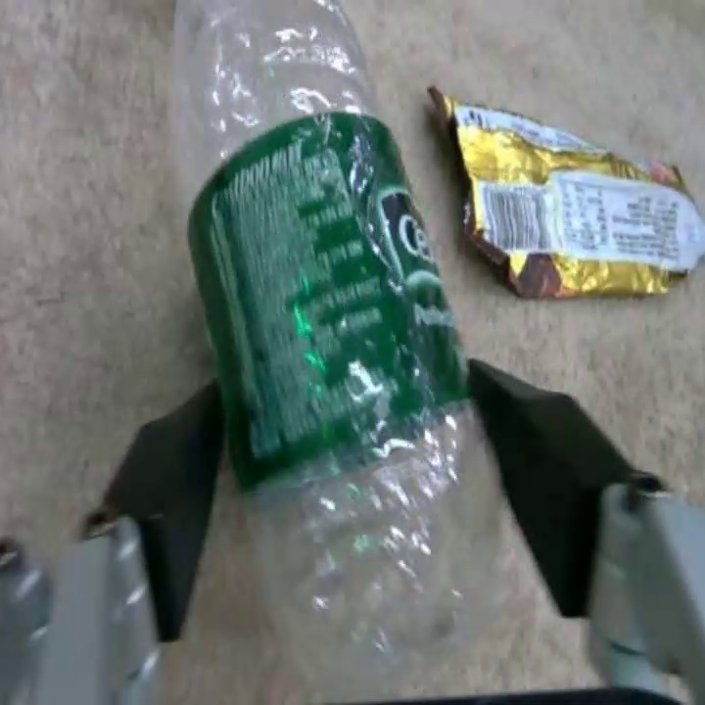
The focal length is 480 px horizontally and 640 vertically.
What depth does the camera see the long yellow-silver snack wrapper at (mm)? Estimated at 226 mm.
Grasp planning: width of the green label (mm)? That'd be about 51 mm.
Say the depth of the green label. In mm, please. I'd say 95 mm.
